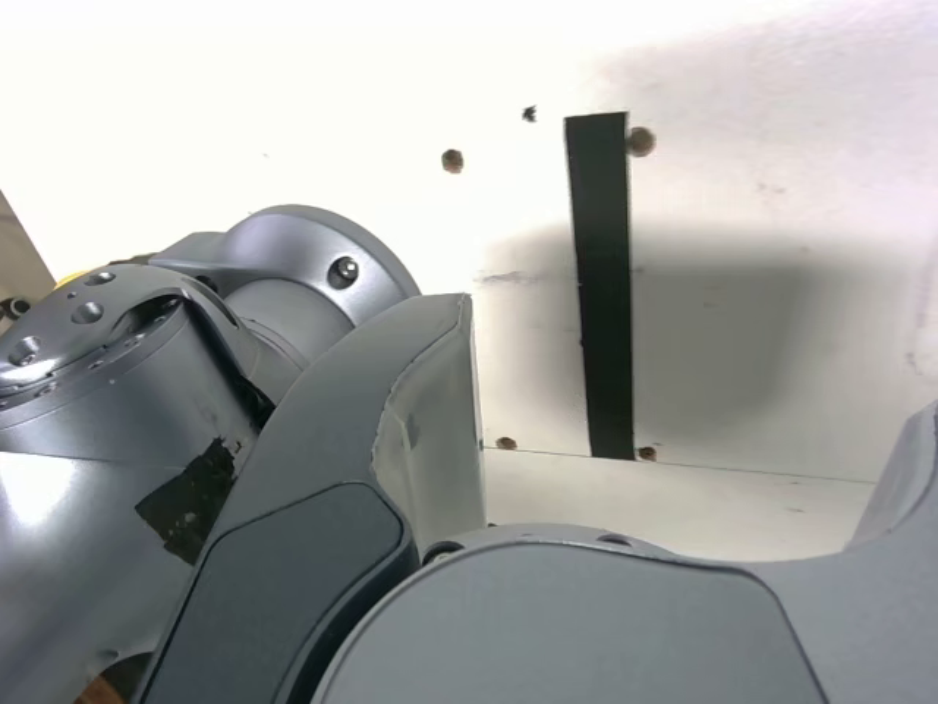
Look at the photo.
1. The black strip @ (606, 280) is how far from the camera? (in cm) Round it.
That's 21 cm.
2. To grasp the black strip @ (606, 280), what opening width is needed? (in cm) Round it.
2 cm
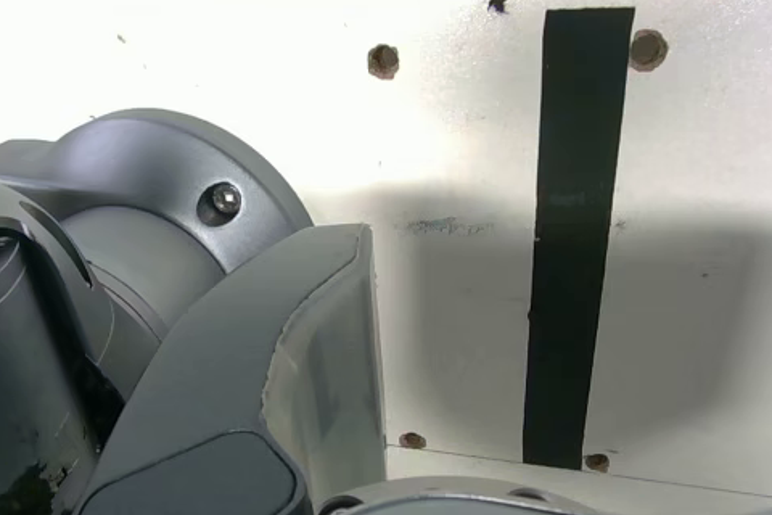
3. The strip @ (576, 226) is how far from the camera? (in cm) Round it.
That's 17 cm.
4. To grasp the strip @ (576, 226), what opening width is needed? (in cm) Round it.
2 cm
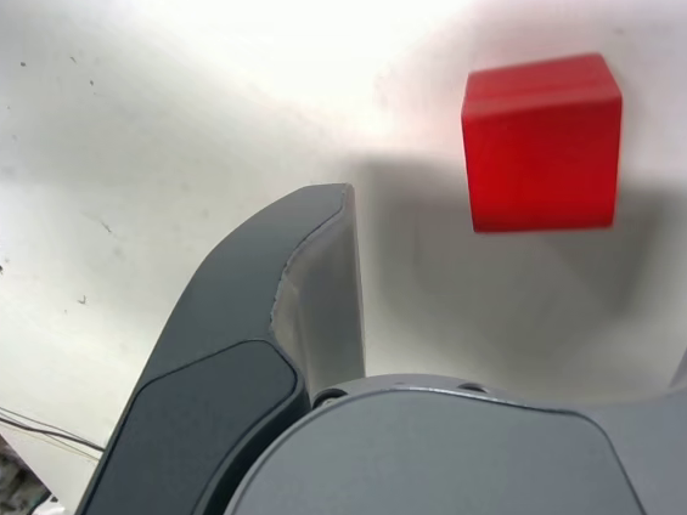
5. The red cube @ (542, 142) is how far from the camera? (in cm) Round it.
That's 13 cm.
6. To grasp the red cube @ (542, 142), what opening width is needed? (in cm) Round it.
4 cm
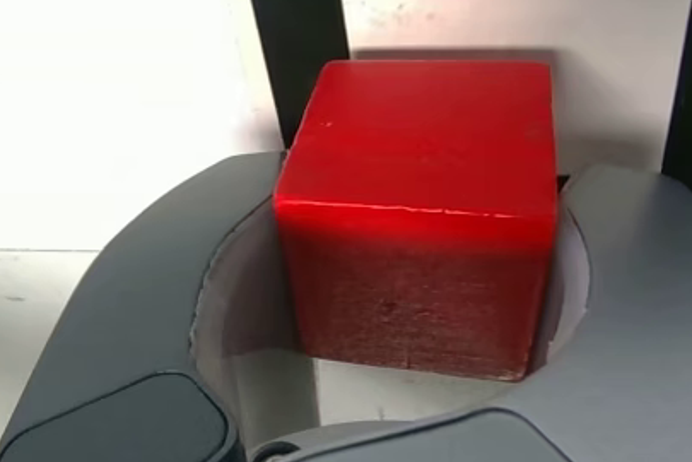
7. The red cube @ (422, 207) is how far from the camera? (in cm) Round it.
That's 10 cm.
